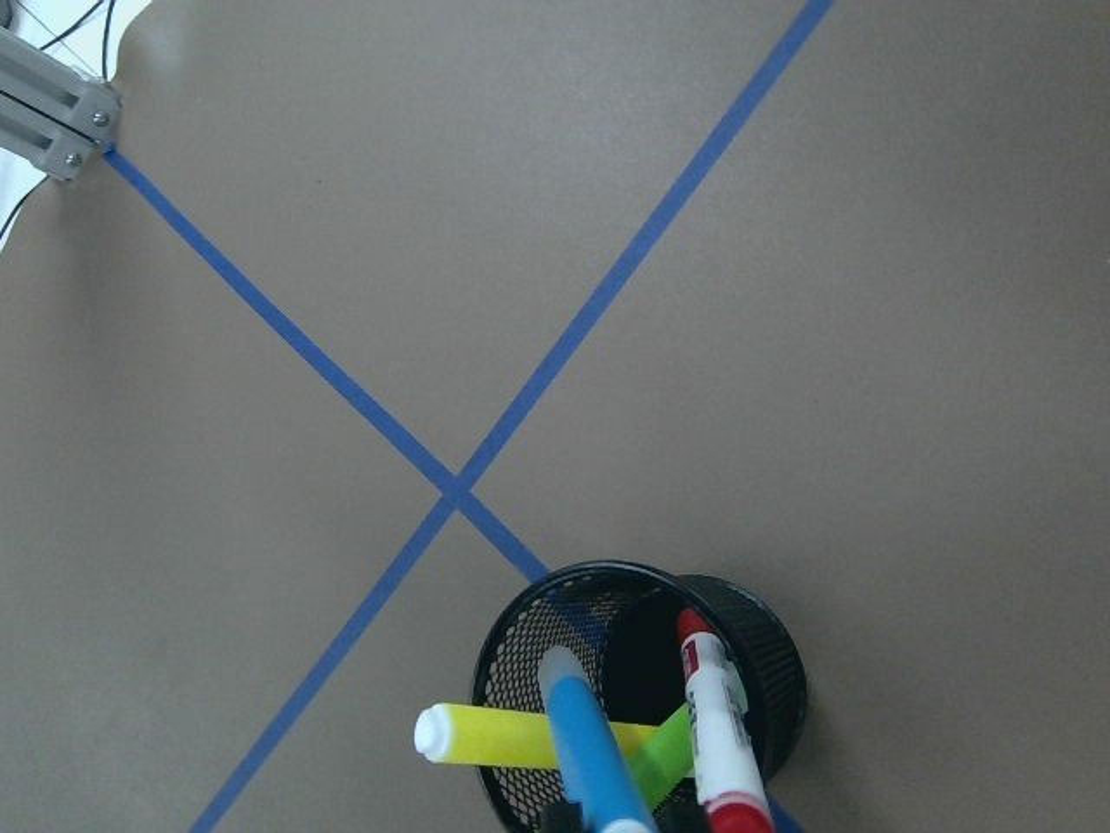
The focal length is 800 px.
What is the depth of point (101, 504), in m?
0.471
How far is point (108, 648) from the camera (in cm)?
44.7
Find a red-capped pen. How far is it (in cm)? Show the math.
Position in the image: (711, 715)
Opposite edges: (692, 740), (745, 728)
Span in pixels = sqrt((745 - 692)**2 + (740 - 728)**2) = 54 px
Real span ~ 1.3 cm
Depth = focal length * real span / span in pixels = 800 * 1.3 / 54 = 19.3 cm
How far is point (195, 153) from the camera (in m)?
0.493
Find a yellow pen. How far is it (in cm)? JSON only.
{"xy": [512, 738], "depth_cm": 22.7}
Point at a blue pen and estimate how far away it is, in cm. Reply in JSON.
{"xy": [588, 752], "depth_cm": 18.6}
